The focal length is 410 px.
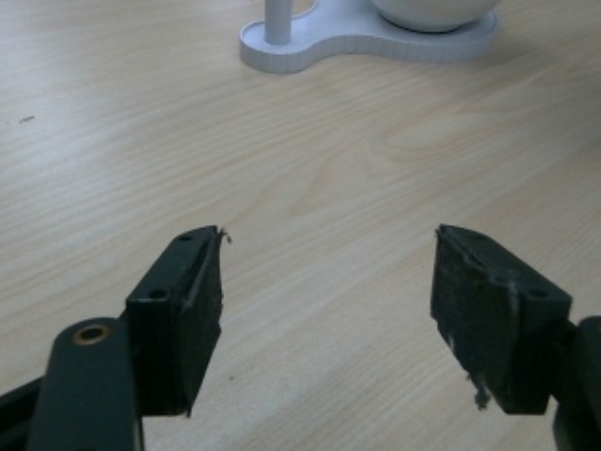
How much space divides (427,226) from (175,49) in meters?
0.239

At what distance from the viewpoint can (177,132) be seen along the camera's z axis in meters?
0.253

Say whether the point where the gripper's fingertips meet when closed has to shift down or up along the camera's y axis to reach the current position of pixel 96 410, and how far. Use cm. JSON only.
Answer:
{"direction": "down", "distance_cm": 1.6}

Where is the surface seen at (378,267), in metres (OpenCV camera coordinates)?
(0.038, 0.021, 0.199)

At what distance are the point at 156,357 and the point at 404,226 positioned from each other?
170mm

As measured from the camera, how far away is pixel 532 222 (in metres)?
0.230

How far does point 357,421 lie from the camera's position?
152mm

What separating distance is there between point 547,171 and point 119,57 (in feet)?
1.024

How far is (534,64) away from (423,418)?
33.4cm

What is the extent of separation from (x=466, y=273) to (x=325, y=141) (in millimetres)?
186

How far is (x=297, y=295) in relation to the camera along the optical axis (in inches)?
7.28

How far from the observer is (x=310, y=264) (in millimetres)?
197

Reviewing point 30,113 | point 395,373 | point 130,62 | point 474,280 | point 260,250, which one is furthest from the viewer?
point 130,62

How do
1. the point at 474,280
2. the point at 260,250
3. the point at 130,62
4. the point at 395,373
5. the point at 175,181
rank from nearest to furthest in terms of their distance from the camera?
the point at 474,280 → the point at 395,373 → the point at 260,250 → the point at 175,181 → the point at 130,62

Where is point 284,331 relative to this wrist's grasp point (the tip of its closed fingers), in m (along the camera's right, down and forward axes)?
(-0.015, 0.038, 0.059)

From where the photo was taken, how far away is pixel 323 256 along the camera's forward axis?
20.1cm

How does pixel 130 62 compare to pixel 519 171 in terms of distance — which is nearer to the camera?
pixel 519 171

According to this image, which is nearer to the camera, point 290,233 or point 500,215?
point 290,233

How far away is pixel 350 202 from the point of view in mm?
227

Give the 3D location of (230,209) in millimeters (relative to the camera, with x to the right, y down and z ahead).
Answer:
(-37, -8, 215)

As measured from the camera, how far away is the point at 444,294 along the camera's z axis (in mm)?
95

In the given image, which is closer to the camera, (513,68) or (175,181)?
(175,181)

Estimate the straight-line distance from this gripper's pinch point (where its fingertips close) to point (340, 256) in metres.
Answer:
0.089

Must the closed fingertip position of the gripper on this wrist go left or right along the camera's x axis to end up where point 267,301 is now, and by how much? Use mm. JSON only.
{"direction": "left", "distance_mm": 23}

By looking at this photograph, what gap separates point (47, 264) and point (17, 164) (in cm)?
7.7

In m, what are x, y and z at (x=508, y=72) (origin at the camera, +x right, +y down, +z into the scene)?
(0.175, -0.129, 0.345)

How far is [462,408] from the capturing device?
159 mm
